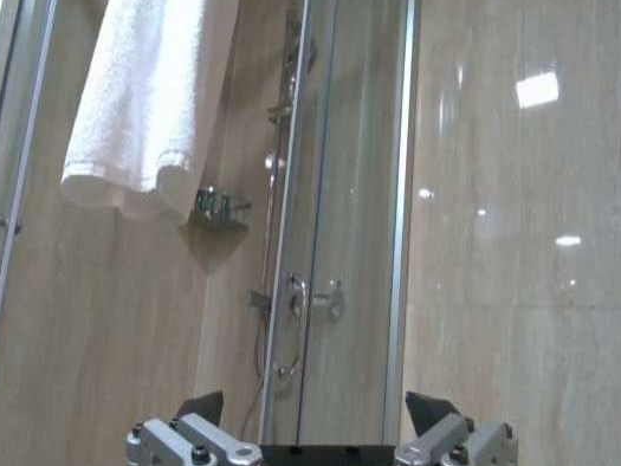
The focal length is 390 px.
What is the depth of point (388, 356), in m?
1.015
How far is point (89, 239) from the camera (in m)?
1.270
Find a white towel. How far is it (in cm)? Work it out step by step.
Pixel: (146, 115)
Endpoints: (87, 78), (216, 108)
Size in pixels = sqrt((216 - 87)^2 + (108 - 78)^2) = 132 px
Actual size ≈ 17.9 cm
Distance = focal length * actual size / size in pixels = 390 * 17.9 / 132 = 52.9 cm
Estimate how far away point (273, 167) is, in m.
1.463
